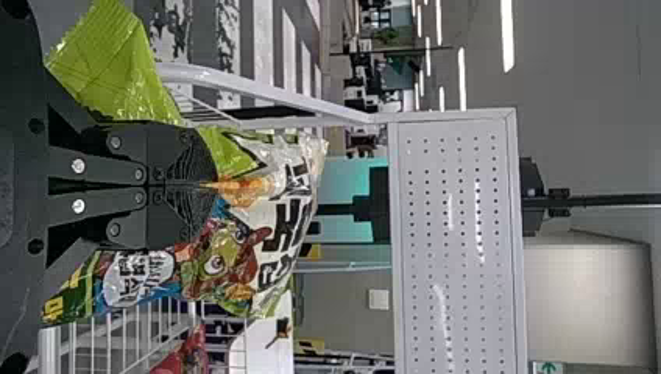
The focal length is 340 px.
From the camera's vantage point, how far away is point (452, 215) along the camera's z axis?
53.4cm

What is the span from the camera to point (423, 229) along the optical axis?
0.54 metres

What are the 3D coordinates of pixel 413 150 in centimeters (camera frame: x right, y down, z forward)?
(13.4, -5.7, 54.6)

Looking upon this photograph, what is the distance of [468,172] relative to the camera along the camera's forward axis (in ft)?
1.75

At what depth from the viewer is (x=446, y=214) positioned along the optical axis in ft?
1.76

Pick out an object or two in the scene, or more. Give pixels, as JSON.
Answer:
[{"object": "bag", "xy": [286, 225]}]

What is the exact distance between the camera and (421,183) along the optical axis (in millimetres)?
543

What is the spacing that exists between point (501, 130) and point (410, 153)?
0.14 meters

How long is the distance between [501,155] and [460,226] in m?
0.13

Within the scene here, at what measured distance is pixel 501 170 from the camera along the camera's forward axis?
1.729 ft

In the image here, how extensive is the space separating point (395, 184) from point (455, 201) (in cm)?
9.9

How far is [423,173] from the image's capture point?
0.54 metres

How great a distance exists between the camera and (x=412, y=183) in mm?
546

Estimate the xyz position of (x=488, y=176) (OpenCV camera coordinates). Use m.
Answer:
(0.248, -0.014, 0.529)
